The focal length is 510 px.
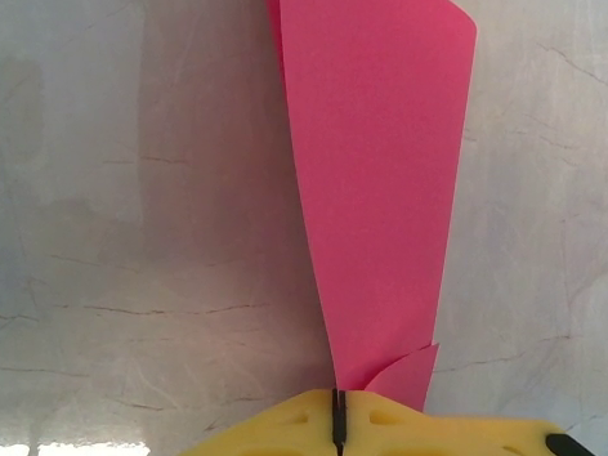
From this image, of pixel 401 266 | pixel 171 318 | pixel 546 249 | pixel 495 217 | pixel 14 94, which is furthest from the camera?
pixel 546 249

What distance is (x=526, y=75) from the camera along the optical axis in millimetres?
174

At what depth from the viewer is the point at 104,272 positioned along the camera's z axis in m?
0.110

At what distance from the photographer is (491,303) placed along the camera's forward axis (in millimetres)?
188

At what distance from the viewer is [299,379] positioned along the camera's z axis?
14.4 cm

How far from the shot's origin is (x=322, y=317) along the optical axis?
0.145 m

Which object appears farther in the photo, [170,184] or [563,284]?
[563,284]

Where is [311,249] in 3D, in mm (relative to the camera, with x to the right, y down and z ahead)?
(2, 6, 137)

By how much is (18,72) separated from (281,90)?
2.18 inches

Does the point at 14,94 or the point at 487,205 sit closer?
the point at 14,94

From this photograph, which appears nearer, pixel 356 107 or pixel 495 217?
pixel 356 107

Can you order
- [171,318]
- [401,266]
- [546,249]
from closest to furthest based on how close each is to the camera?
[171,318], [401,266], [546,249]

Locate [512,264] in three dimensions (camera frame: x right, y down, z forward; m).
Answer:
(0.081, 0.014, 0.191)

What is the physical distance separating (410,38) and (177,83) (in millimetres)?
68

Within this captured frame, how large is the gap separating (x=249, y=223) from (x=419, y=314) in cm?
7.1

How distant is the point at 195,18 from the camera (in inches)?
4.35

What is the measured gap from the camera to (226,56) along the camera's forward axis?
11.6cm

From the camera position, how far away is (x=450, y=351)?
0.179 metres

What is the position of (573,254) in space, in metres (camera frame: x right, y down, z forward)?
(0.119, 0.012, 0.214)

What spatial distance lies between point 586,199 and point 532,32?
0.081 meters

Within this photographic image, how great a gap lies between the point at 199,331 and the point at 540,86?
0.482ft

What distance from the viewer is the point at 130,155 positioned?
109mm

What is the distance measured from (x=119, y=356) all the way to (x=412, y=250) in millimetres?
89
